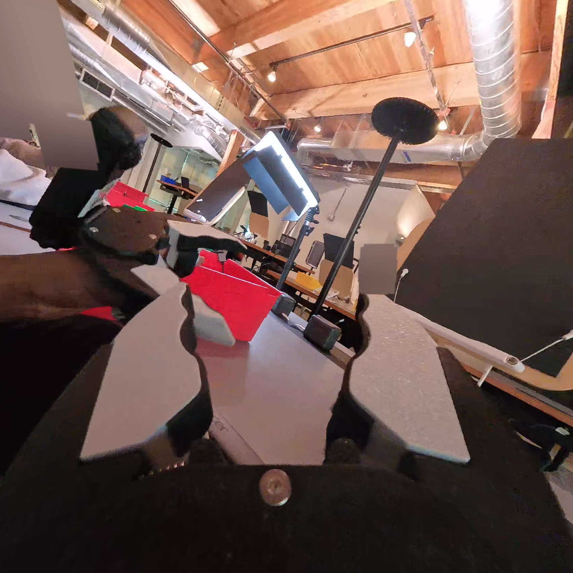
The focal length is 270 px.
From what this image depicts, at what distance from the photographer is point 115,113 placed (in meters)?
0.172

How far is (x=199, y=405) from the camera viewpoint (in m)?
0.068

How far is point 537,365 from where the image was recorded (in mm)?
405

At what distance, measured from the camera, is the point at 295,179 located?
0.916 meters

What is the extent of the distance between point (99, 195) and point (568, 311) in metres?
0.605

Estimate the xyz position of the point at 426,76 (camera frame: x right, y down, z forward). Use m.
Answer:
(1.553, -2.334, 3.256)

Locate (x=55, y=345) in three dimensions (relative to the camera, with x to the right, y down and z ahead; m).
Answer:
(-0.189, 0.049, 0.210)

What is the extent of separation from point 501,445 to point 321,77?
5.131m

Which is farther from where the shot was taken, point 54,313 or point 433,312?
point 433,312

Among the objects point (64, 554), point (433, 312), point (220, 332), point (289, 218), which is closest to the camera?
point (64, 554)

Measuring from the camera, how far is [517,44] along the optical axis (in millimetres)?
1948

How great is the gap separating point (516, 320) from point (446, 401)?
0.492 meters

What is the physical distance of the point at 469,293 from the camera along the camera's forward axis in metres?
0.497

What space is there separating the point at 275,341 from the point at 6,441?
0.419 meters

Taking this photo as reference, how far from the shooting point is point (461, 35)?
278.5 centimetres

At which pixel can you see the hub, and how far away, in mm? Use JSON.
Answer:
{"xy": [222, 428], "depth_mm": 224}

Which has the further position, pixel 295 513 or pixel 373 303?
pixel 373 303

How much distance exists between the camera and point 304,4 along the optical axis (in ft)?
9.520
